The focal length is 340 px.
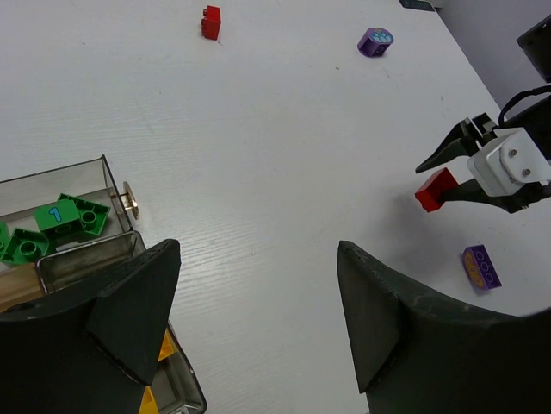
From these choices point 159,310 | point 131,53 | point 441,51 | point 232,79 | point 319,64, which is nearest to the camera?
point 159,310

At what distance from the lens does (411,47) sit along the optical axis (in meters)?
0.693

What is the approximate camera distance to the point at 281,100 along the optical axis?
0.506m

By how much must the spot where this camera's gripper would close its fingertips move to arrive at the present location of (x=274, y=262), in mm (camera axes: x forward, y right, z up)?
(249, 11, -45)

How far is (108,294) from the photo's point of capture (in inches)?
3.39

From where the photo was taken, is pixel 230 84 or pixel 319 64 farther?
pixel 319 64

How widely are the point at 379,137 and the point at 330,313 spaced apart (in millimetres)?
302

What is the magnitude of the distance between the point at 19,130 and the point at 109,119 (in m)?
0.091

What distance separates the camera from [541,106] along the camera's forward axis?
323 mm

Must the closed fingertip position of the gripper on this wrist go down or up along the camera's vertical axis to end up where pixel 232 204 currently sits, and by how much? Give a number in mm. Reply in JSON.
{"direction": "up", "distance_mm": 23}

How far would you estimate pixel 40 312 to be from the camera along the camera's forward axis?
69 millimetres

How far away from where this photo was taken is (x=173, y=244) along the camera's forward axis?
0.471 feet

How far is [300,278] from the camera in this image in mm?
401

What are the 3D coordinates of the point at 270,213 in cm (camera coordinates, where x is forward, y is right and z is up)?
(42.3, 0.2, -0.4)

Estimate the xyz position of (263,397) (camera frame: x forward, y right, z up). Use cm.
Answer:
(33.7, -0.6, -18.7)

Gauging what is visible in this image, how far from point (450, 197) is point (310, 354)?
0.259 metres

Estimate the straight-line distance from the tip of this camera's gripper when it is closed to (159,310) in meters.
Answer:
0.048

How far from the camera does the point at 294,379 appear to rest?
1.159 ft

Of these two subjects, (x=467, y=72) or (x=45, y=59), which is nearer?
(x=45, y=59)

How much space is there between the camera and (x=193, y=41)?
494 millimetres

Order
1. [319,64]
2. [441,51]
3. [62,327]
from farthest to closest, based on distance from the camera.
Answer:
[441,51], [319,64], [62,327]

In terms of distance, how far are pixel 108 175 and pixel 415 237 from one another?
40.7 centimetres

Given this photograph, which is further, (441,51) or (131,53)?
(441,51)

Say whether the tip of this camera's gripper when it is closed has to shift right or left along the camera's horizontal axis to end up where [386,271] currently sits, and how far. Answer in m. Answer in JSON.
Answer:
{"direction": "right", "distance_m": 0.042}

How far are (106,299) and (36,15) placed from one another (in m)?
0.499

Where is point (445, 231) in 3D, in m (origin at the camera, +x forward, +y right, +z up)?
(0.512, 0.269, -0.032)

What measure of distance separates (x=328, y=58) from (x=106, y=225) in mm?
456
